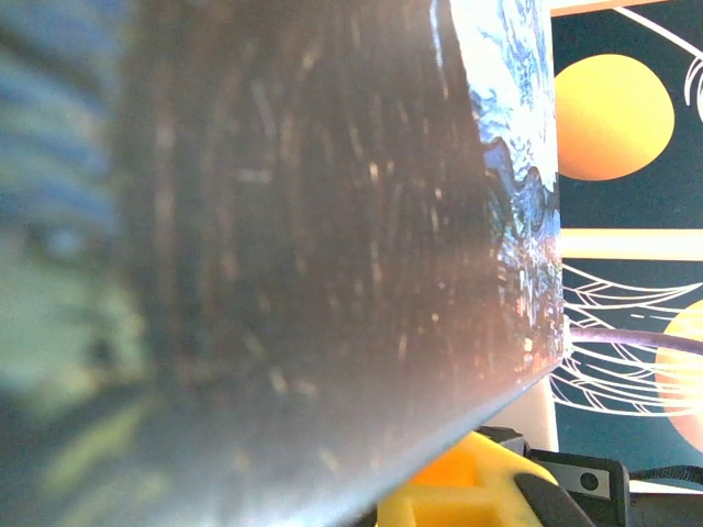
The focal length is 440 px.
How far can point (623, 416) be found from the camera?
0.604 meters

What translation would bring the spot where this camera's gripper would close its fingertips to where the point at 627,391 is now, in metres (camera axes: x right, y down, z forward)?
(0.388, 0.141, 0.508)

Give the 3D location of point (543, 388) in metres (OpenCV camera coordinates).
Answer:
(0.085, 0.054, 0.190)

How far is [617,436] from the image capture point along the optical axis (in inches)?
23.87

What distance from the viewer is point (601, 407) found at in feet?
2.010

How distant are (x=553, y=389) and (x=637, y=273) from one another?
0.659ft

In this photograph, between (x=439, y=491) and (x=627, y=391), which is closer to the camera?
(x=439, y=491)

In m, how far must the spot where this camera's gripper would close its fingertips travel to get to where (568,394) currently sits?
0.638

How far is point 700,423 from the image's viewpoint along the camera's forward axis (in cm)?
57.6

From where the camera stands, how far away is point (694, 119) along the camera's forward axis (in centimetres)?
57.3

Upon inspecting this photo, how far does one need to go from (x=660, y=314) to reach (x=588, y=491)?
0.549 m

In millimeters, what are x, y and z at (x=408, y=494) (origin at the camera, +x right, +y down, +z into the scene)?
(8, 31, 58)

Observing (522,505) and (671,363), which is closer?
(522,505)

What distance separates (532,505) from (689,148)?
0.701m

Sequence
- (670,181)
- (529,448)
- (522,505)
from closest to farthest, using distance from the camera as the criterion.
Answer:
(522,505)
(529,448)
(670,181)

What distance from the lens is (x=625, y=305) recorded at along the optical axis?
23.69 inches

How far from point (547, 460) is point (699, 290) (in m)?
0.563

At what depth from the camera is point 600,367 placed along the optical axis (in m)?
0.612

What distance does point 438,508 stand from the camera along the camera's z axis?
0.190ft

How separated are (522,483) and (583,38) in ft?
2.379

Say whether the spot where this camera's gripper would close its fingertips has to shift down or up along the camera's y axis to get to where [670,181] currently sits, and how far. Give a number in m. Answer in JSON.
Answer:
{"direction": "up", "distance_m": 0.149}

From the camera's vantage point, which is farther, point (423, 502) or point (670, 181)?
point (670, 181)

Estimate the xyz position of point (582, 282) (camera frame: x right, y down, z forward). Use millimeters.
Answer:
(334, 24, 619)

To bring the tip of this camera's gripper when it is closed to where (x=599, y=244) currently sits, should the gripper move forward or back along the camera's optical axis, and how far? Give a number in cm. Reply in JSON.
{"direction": "forward", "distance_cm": 51.8}

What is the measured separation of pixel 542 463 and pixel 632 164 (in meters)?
0.575

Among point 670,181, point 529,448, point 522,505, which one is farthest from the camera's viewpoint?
point 670,181

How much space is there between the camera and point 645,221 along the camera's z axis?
23.34 inches
